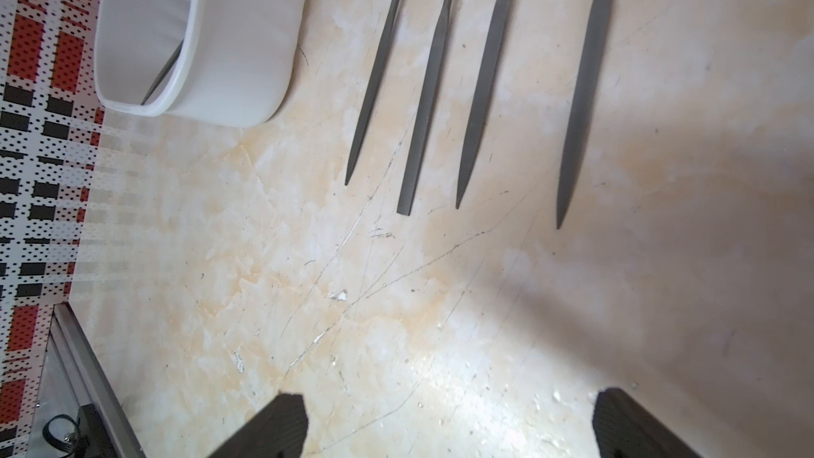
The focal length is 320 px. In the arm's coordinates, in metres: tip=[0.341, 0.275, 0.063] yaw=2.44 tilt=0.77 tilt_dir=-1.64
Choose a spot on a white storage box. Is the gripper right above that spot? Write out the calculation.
White storage box: pixel (218, 0)
Going straight down, the gripper lands at: (506, 374)
Gap right in the image ≈ -0.130 m
Gap up in the image ≈ 0.171 m
Image right, in the arm's axes = (cos(yaw), sin(yaw)) = (cos(2.44), sin(2.44)) = (-0.764, 0.645)
Image up, in the arm's axes = (-sin(yaw), cos(yaw)) = (-0.645, -0.764)
Move = gap right · image right + gap up · image up = -0.130 · (-0.764, 0.645) + 0.171 · (-0.645, -0.764) = (-0.011, -0.214) m
Goal = tip + move = (0.341, 0.275) + (-0.011, -0.214) = (0.330, 0.061) m
Length of the move = √((-0.011)² + (-0.214)²) = 0.214 m
Lined up (within 0.02 m)? 0.214 ≥ 0.02, so no
